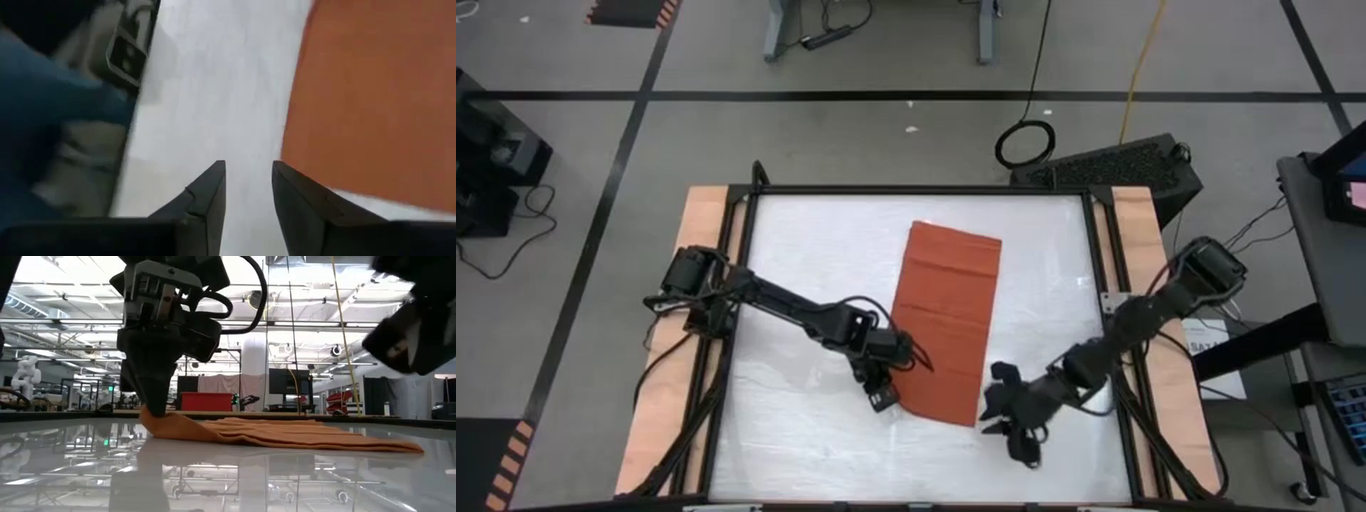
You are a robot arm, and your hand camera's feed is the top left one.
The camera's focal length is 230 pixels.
the towel near (370, 99) separation from fingertips (cm) ... 10.8
